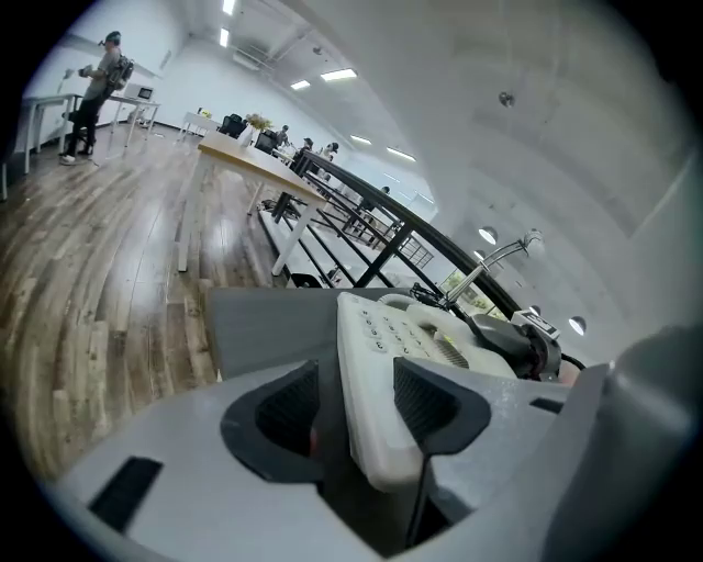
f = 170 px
estimated depth of point (302, 225) (m): 1.140
nearest to cam (point (260, 209)|point (327, 330)): point (327, 330)
closer one (point (208, 199), point (227, 316)): point (227, 316)
point (256, 254) distance from lens (m): 1.416
